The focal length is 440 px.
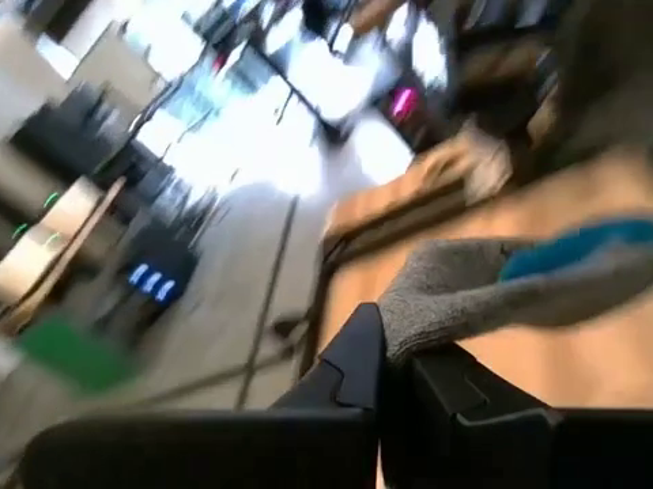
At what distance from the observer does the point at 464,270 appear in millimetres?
111

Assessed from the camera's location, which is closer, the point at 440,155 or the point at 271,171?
the point at 440,155

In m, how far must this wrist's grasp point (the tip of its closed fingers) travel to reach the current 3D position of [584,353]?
0.372

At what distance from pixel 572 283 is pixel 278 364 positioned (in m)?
2.104

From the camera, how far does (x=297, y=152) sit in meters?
3.595

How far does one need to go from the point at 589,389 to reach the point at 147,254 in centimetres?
329.0

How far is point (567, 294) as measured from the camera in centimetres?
9.0

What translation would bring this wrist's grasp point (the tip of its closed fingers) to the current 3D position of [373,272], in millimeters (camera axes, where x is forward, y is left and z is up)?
(570, -58, -23)

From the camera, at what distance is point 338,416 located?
36 millimetres

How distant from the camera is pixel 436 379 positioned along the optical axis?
6.8 cm

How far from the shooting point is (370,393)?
6.3 cm

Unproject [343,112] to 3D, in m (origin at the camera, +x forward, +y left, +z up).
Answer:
(3.326, -0.130, 0.999)

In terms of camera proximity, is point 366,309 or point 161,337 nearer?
point 366,309

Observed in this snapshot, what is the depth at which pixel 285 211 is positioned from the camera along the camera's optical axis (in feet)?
10.118

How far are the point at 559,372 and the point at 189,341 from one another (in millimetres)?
2732

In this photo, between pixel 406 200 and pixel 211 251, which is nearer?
pixel 406 200

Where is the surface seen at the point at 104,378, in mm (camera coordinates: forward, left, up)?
(3054, 1523, -919)

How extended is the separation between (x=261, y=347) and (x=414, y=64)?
1529mm

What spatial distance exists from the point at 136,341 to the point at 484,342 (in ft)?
11.057

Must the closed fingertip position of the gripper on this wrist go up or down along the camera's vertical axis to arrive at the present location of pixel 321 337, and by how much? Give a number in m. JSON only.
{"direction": "down", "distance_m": 0.121}

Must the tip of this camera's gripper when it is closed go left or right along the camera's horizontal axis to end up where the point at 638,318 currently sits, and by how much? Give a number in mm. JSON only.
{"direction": "right", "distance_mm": 266}

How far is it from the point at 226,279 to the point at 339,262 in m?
2.429

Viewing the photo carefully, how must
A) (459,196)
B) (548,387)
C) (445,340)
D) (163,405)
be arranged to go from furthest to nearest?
(163,405) → (459,196) → (548,387) → (445,340)

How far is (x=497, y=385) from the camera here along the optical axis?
0.065m

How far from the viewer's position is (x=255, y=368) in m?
2.198

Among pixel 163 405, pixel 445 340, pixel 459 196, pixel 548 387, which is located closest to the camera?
pixel 445 340

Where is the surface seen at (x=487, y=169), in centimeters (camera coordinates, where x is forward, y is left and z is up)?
(60.9, -22.6, 10.6)
